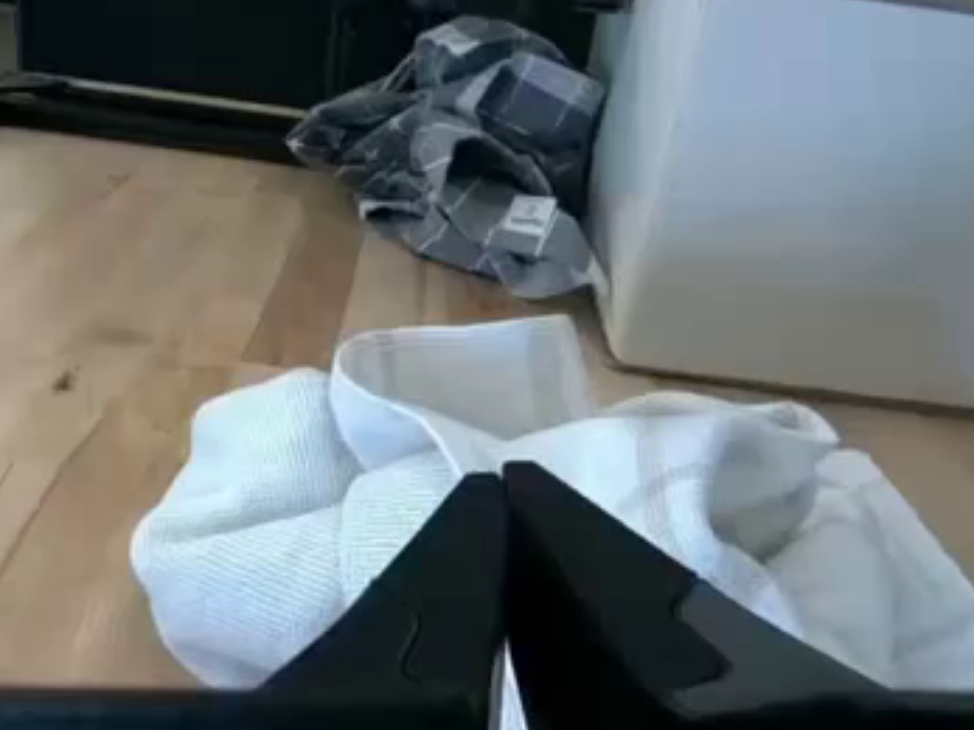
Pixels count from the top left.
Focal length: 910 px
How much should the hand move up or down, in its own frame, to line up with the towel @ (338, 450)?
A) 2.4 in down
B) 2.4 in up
A

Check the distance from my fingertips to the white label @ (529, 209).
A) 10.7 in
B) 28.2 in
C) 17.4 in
C

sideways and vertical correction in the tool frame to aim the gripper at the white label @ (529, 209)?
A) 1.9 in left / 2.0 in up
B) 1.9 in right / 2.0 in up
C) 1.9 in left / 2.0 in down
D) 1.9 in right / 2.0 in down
D

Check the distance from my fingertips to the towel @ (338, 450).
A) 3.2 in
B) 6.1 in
B

